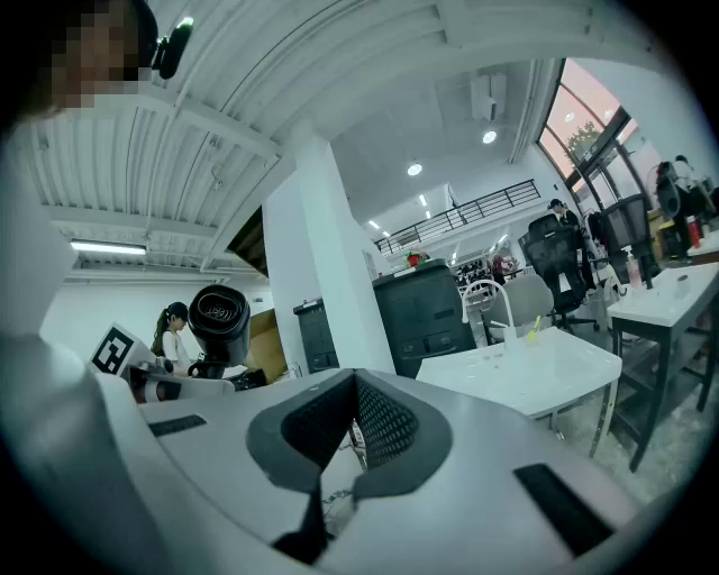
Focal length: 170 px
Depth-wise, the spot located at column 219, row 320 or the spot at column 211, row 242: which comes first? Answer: spot located at column 219, row 320
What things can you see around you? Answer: I can see white-topped tables, black office chairs, large dark bins, a pump bottle, a white pillar, an upper-level railing and a few people.
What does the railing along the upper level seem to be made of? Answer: Dark metal
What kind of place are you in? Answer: I'm in a bright, open indoor workspace with white walls, a high ceiling and tall windows.
